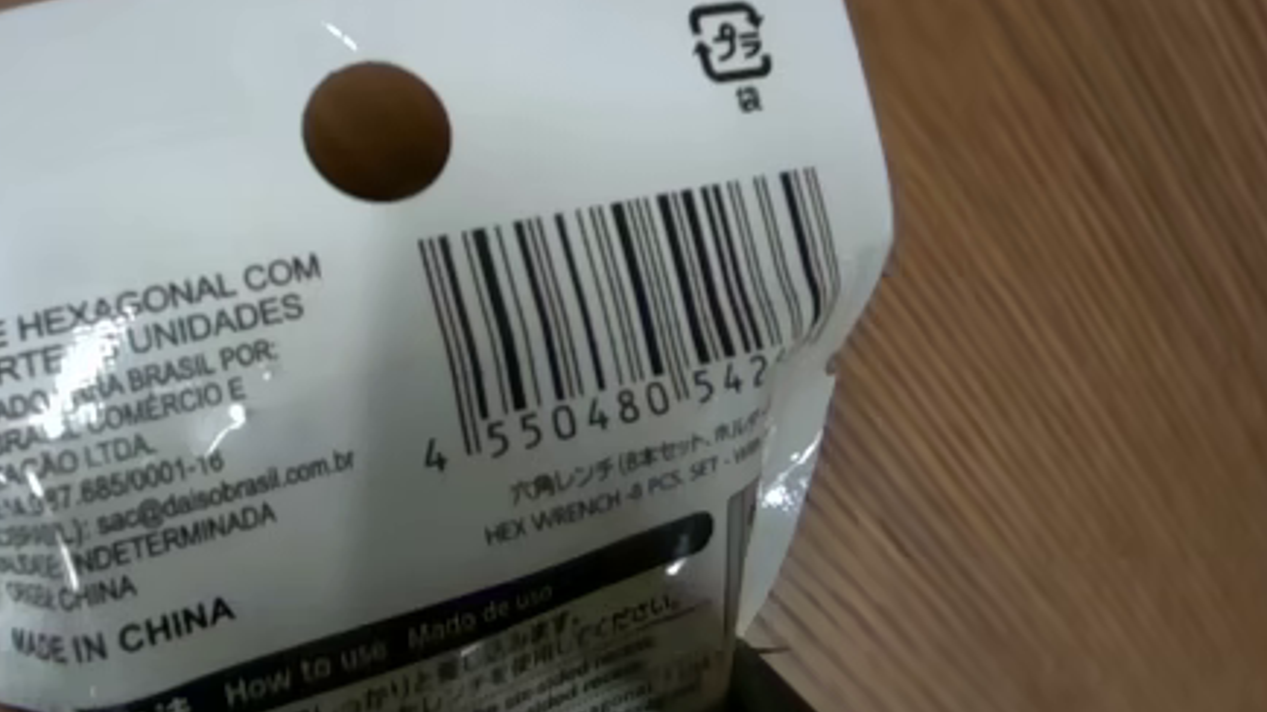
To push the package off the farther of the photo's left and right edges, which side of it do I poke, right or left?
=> left
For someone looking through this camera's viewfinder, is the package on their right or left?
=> left
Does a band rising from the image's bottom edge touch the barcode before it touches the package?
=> no
